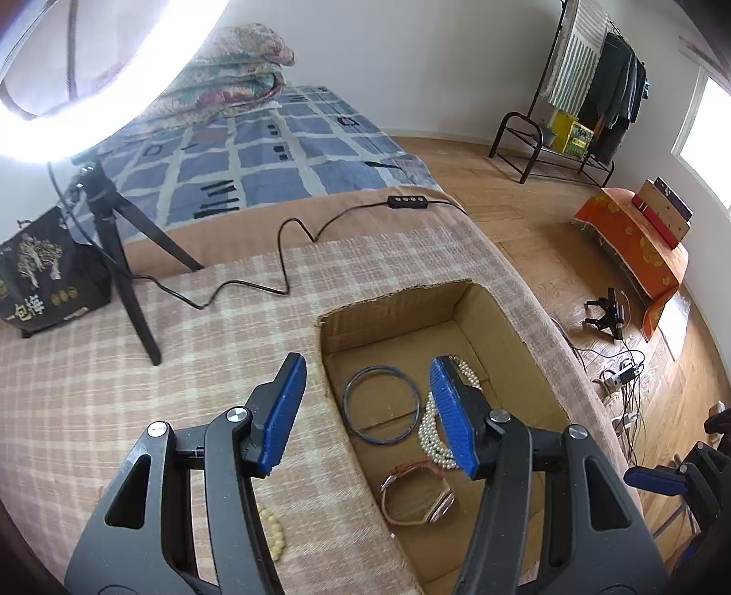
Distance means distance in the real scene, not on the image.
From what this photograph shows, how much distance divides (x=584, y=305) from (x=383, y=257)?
0.961 metres

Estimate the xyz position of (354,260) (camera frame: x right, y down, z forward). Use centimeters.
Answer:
(-1.4, -4.6, 34.5)

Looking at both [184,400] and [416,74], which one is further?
[416,74]

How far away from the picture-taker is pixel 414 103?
1.338 meters

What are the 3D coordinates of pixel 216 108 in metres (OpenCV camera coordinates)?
(-0.478, -0.595, 0.653)

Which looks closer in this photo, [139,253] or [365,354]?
[365,354]

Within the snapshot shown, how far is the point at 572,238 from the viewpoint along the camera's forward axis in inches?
44.46

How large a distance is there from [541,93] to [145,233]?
6.129 feet

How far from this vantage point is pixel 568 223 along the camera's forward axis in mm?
1215

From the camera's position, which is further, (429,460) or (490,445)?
(429,460)

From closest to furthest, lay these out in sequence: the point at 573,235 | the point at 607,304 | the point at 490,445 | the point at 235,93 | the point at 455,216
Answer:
1. the point at 490,445
2. the point at 455,216
3. the point at 235,93
4. the point at 607,304
5. the point at 573,235

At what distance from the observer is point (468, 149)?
5.081 ft

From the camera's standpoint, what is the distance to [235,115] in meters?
0.698

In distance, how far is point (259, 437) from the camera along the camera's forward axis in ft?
0.219

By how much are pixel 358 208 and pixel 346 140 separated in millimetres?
337

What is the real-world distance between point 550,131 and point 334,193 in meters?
1.691

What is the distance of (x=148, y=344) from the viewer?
0.221m

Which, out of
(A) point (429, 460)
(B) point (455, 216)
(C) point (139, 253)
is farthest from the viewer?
(B) point (455, 216)

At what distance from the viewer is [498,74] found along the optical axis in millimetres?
1232

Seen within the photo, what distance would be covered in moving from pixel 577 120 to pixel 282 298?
216.7 cm

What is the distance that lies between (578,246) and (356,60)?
1.451 m

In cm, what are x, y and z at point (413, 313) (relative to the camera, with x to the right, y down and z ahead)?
(4.6, 1.6, 26.7)

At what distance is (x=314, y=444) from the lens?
0.697 ft
